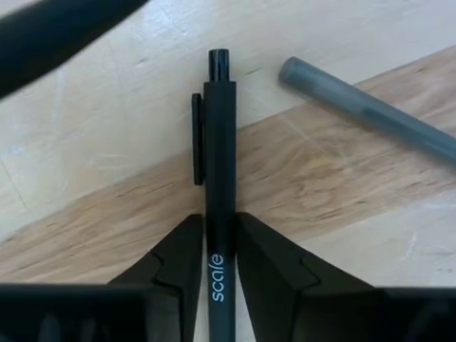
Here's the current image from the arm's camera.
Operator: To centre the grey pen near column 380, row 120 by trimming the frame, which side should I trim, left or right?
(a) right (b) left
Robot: (b) left
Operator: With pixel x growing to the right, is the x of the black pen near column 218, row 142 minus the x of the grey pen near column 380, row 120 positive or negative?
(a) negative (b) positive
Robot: (a) negative
